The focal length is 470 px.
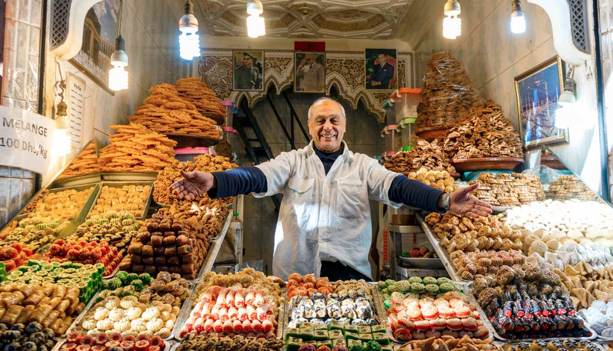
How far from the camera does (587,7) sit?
309cm

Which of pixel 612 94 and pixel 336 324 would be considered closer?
pixel 336 324

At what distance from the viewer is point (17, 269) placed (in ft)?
7.22

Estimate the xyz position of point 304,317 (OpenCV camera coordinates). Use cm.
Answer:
(-1, 56, 186)

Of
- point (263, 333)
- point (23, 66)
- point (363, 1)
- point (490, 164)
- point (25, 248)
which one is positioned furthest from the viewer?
point (363, 1)

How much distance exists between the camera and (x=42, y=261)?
2372 millimetres

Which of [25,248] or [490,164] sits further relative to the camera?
[490,164]

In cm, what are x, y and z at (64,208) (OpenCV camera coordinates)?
(-142, 19, 285)

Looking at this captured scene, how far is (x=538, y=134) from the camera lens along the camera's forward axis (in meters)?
4.20

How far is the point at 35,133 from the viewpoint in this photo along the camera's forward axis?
287cm

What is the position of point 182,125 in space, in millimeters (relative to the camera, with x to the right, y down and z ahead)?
(-1221, -487, 4725)

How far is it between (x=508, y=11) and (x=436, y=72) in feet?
3.22

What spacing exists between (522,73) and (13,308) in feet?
14.5

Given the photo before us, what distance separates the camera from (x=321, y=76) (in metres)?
9.14

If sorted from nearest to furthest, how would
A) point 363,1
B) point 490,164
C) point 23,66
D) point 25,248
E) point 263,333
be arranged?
point 263,333
point 25,248
point 23,66
point 490,164
point 363,1

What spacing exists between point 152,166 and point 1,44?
1.36 meters

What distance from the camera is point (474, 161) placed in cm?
412

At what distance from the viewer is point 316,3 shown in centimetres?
763

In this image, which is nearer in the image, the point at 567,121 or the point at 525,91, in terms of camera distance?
the point at 567,121

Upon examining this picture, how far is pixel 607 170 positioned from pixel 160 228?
2777 millimetres

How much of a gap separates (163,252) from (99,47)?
102 inches

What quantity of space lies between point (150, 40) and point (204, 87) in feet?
3.06

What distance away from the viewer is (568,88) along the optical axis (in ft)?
10.4
